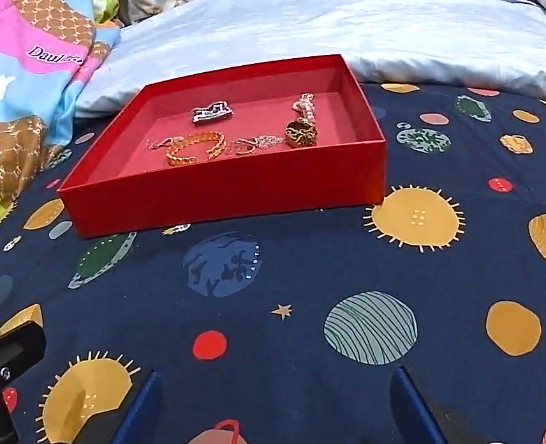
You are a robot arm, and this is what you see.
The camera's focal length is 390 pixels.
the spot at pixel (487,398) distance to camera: 0.15 meters.
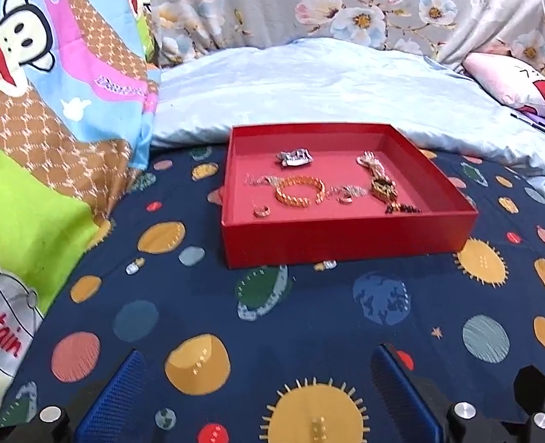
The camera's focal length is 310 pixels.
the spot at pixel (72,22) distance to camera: 0.46 meters.
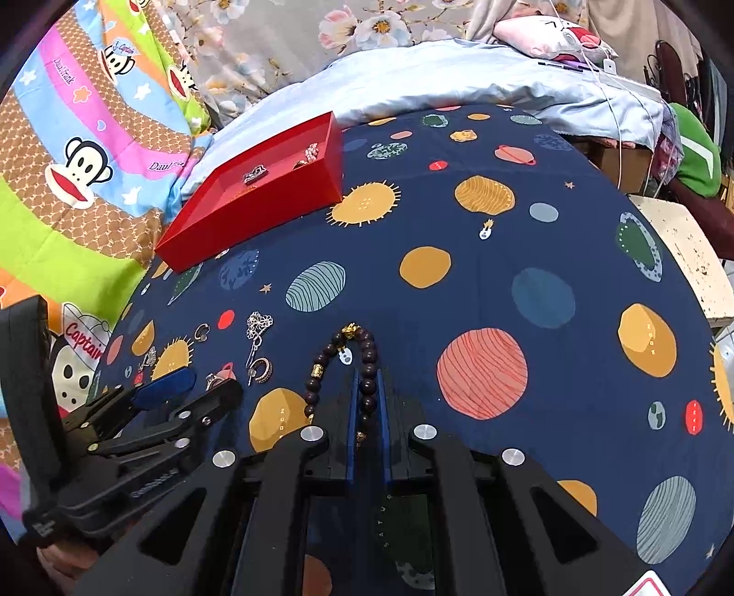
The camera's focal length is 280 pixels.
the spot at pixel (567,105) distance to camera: 0.31 meters.
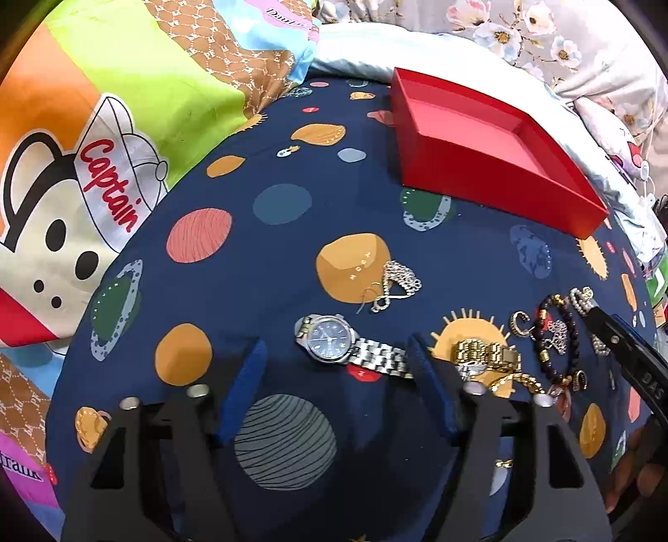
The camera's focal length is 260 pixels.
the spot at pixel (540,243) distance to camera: 0.17 meters.
